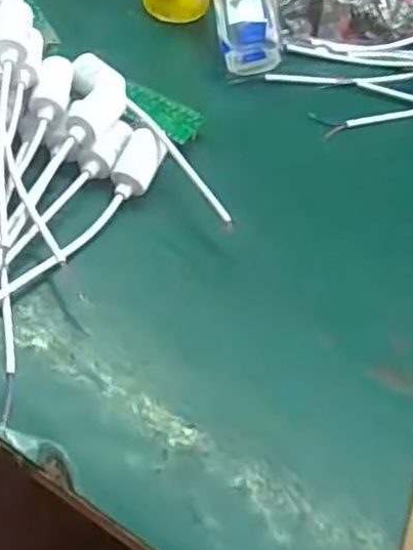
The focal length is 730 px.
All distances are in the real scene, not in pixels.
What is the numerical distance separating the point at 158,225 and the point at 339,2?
0.958 ft

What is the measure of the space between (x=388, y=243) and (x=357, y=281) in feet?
0.141

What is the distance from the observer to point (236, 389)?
45.8 centimetres

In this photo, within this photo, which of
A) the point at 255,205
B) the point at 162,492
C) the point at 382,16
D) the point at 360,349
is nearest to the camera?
the point at 162,492

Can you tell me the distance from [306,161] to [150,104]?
0.131 meters

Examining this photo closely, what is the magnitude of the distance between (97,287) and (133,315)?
0.032 metres

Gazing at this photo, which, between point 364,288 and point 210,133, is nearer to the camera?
point 364,288

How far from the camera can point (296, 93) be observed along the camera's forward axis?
626mm

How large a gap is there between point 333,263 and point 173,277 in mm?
111

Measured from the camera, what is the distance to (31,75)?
0.508 metres

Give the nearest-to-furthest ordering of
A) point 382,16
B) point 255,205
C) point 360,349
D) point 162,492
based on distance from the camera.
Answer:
1. point 162,492
2. point 360,349
3. point 255,205
4. point 382,16

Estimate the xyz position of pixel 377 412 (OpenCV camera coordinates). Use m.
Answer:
(0.096, 0.076, 0.459)

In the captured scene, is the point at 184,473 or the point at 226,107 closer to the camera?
the point at 184,473

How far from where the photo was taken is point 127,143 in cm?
53.2

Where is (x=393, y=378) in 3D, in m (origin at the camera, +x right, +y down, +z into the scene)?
(0.110, 0.059, 0.476)

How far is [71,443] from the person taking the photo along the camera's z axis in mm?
419

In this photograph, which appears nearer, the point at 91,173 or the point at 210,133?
the point at 91,173

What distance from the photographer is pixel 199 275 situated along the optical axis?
1.673ft

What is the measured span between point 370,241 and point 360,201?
0.037m

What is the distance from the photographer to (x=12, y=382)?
0.434m

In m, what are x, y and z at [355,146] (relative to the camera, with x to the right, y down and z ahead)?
(0.118, -0.103, 0.591)

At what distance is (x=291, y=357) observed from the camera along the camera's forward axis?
47.7 cm

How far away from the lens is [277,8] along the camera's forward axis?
0.647m
